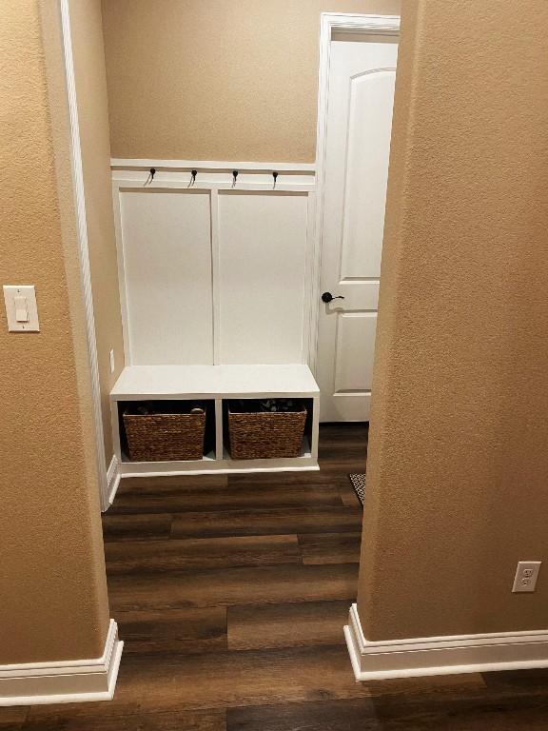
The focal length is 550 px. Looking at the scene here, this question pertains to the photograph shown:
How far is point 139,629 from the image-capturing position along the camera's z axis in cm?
200

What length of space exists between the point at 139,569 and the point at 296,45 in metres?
2.70

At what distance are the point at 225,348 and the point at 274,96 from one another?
1427 millimetres

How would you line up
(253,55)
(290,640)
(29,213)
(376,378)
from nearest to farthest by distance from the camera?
(29,213), (376,378), (290,640), (253,55)

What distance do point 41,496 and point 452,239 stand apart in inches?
52.3

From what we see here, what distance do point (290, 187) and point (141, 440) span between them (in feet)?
5.34

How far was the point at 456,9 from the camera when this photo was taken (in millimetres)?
1259

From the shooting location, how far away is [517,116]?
4.41 feet

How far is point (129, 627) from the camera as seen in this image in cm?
200

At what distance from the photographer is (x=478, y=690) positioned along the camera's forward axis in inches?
70.4

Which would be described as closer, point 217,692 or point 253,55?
point 217,692

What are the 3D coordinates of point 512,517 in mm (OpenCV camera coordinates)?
(746, 475, 1717)

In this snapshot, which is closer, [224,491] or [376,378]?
[376,378]

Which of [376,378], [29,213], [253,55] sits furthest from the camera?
[253,55]

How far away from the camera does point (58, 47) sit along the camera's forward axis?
1341 millimetres

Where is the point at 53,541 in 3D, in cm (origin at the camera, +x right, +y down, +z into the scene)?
(-64, 51, 160)

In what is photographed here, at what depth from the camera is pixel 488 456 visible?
5.38ft

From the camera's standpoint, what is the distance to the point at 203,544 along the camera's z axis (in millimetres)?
2465

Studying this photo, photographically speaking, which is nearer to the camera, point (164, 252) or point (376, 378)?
point (376, 378)

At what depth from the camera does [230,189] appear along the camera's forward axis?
3061mm

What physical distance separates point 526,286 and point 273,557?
5.09 feet

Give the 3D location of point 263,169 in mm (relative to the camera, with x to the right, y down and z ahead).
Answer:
(-61, -1088, 3053)

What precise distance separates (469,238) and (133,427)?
2.07 meters
